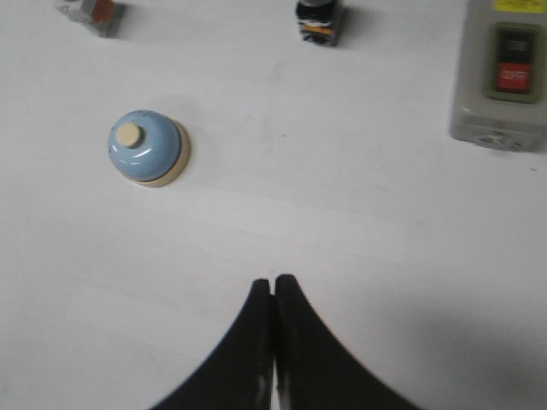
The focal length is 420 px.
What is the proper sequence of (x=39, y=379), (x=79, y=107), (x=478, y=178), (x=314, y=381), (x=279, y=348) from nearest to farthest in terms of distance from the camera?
(x=314, y=381), (x=279, y=348), (x=478, y=178), (x=39, y=379), (x=79, y=107)

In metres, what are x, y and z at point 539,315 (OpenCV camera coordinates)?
(0.183, 0.082, 0.288)

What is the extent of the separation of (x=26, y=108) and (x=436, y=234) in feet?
1.235

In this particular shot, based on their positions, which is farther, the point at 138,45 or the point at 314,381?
the point at 138,45

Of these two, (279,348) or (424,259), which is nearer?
(279,348)

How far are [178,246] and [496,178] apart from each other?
0.249 m

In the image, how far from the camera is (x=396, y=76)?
0.342 metres

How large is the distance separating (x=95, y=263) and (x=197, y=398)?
1.056 ft

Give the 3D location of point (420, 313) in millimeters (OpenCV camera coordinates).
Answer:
(106, 85, 302)

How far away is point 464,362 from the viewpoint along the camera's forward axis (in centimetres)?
29.1

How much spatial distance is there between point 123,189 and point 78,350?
0.135m

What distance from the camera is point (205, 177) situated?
352 mm

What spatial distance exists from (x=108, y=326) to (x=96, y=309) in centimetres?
1.8

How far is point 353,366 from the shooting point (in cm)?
7.2

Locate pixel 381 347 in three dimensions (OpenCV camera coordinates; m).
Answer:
(0.079, 0.108, 0.302)

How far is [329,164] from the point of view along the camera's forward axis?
33.6cm

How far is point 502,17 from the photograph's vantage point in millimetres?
284

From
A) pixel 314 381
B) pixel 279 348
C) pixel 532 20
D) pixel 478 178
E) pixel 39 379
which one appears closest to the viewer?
pixel 314 381

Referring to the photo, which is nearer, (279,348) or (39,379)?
(279,348)

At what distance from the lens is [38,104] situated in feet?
1.300

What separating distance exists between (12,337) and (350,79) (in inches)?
13.88

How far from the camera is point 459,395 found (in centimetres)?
28.7

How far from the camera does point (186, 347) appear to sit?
0.327 m
